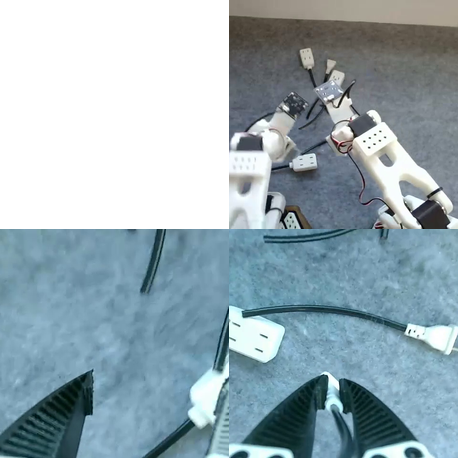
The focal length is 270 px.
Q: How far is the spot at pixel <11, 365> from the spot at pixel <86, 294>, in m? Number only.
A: 0.072
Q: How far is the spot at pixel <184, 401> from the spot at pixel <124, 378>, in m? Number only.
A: 0.037
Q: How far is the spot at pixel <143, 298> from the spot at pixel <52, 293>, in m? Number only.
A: 0.058
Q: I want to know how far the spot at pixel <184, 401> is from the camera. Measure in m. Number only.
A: 0.162
